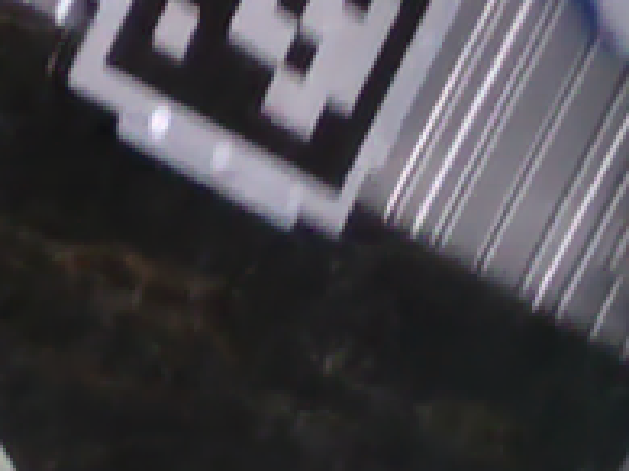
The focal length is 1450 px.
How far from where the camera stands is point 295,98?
1.948 feet

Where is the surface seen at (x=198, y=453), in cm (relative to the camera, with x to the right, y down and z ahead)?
(-5.0, 9.4, 62.8)

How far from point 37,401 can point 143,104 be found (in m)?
0.12

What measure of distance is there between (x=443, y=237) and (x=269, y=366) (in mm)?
115

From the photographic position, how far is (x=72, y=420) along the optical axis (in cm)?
56.8

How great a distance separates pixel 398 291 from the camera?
69.2 cm

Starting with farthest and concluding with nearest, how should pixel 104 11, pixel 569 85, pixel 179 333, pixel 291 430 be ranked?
1. pixel 569 85
2. pixel 291 430
3. pixel 179 333
4. pixel 104 11

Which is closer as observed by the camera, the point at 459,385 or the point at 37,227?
the point at 37,227

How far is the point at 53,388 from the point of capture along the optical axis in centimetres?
55.6

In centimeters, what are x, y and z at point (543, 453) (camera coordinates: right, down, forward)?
(12.6, 12.1, 83.4)

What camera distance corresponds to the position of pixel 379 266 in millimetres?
676

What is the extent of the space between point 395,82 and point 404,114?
2.3cm

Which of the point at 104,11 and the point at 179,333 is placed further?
the point at 179,333

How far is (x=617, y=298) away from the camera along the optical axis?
831 mm

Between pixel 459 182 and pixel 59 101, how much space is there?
24.3 centimetres

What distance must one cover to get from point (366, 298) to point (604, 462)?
0.892 ft

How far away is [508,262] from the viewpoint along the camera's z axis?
2.459ft

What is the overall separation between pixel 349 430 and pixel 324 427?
0.02 m

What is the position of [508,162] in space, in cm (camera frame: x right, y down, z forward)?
(9.1, -3.4, 72.2)

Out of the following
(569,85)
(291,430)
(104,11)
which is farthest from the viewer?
(569,85)

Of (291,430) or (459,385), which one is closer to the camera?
(291,430)

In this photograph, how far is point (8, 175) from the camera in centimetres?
50.9

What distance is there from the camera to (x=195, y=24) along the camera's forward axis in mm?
543
